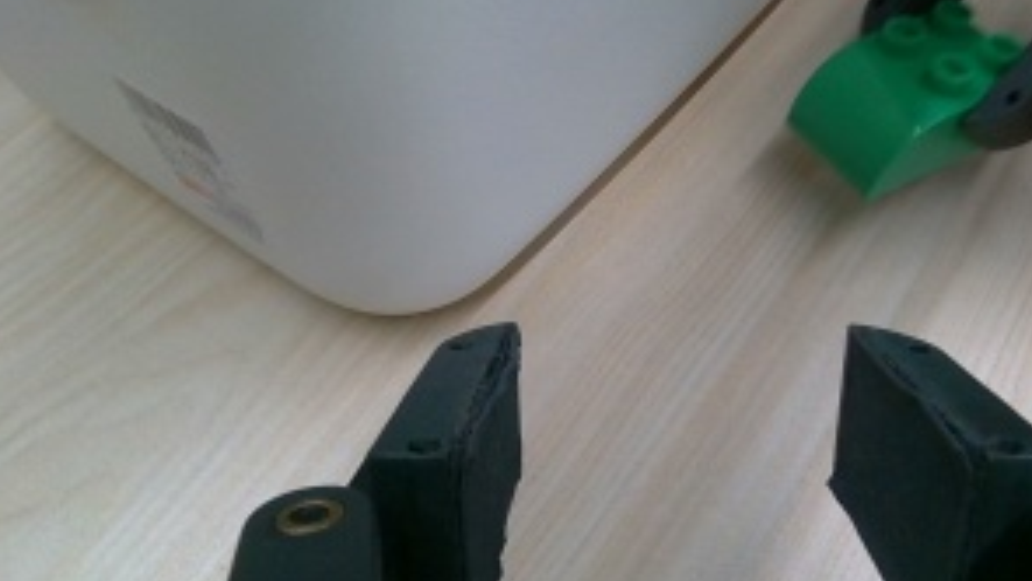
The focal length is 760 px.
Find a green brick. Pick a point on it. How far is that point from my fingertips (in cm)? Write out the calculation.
Where the fingertips would meet: pixel (687, 393), depth ≈ 11.2 cm
Green brick: pixel (883, 99), depth ≈ 17.4 cm
Ahead = object depth - fingertip depth = 17.4 - 11.2 = 6.2 cm
Right of the fingertips ≈ 5.1 cm
Down from the fingertips ≈ -6.4 cm
Distance = √(ahead² + right² + down²) = √(6.2² + 5.1² + (-6.4)²) = 10.3 cm
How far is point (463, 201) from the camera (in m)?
0.156
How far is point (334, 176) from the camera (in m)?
0.137
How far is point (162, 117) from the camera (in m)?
0.138
